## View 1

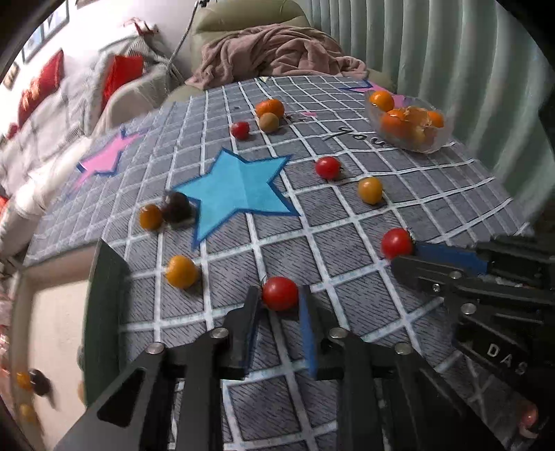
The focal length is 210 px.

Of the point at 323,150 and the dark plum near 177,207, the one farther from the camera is the point at 323,150.
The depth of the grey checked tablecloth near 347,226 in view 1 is 6.2 inches.
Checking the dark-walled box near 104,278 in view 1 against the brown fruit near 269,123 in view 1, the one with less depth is the dark-walled box.
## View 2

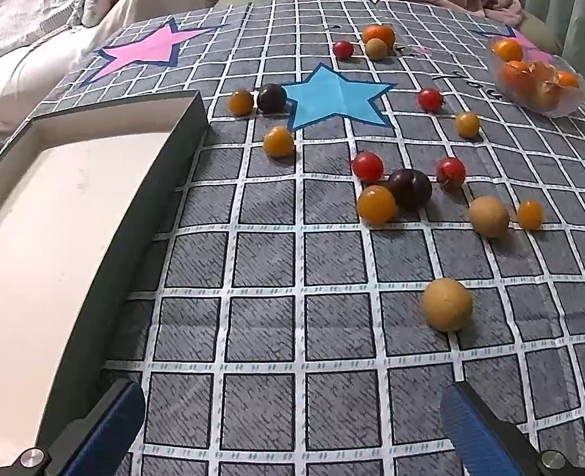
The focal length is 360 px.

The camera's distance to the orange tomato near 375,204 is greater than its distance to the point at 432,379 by 2.0 inches.
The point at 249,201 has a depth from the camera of 8.9 inches.
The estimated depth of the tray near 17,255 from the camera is 8.4 inches.
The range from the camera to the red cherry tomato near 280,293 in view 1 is 4.5 inches.
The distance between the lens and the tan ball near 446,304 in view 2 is 6.2 inches.
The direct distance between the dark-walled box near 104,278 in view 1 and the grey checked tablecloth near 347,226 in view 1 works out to 7.5 inches.
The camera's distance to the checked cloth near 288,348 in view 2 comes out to 6.6 inches.
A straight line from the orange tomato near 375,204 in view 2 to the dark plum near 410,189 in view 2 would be 1.0 inches long.
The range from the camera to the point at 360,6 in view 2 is 20.0 inches.
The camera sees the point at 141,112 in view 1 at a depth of 23.5 inches.
